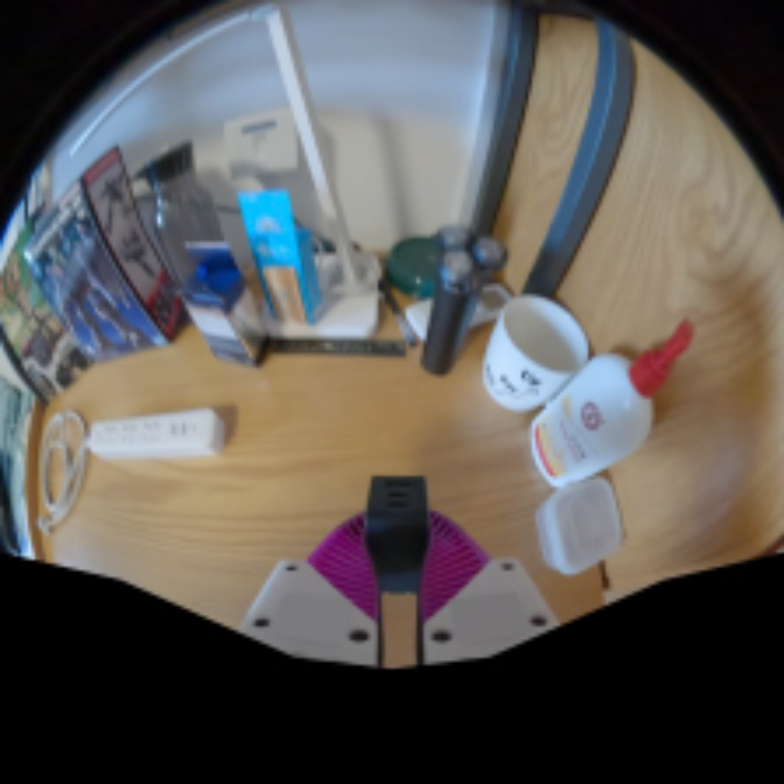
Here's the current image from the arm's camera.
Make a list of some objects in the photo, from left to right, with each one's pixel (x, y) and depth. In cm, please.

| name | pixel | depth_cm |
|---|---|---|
| white power strip | [187, 432] | 25.6 |
| clear plastic container | [187, 211] | 20.7 |
| blue box | [281, 250] | 24.3 |
| black ruler | [348, 348] | 34.5 |
| white desk lamp | [348, 278] | 33.1 |
| green round container | [411, 267] | 37.3 |
| white mug | [537, 344] | 28.2 |
| clear plastic container | [579, 526] | 21.5 |
| white pump bottle | [603, 414] | 18.3 |

